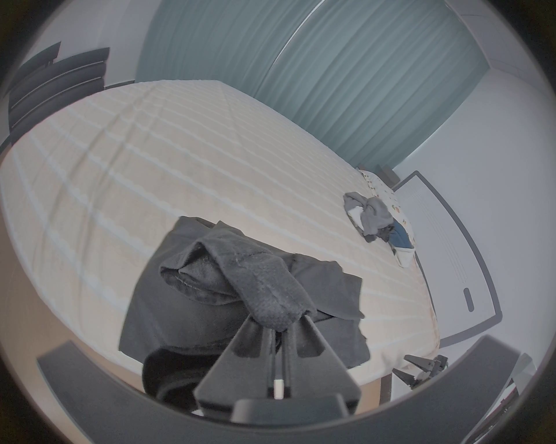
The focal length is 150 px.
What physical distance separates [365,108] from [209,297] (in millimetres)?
1766

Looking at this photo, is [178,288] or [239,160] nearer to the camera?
[178,288]

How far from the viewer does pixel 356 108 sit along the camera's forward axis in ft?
3.646

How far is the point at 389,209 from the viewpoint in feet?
2.823

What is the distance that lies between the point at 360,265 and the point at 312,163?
494 mm

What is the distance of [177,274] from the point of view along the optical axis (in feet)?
0.471

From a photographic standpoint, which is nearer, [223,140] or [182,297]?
[182,297]

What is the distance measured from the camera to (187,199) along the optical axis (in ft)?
0.793

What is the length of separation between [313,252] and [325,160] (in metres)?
0.694

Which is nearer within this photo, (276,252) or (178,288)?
(178,288)

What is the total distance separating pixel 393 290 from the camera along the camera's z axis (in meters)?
0.454

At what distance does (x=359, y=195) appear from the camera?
2.030 feet

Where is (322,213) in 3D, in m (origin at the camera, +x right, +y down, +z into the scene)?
(0.141, -0.026, 0.453)

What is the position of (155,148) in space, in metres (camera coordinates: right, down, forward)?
(-0.266, -0.161, 0.254)

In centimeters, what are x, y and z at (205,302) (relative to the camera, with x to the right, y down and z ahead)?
(-7.9, 9.0, 14.6)

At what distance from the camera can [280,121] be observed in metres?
0.869

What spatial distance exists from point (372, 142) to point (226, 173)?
1696 mm

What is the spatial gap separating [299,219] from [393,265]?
0.565 metres

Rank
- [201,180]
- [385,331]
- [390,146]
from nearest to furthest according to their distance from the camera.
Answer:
1. [201,180]
2. [385,331]
3. [390,146]

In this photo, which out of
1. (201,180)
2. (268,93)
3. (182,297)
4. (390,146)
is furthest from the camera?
(390,146)

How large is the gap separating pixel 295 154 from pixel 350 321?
0.629 metres

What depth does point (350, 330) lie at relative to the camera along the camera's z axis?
0.243 meters

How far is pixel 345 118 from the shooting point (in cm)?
121.0
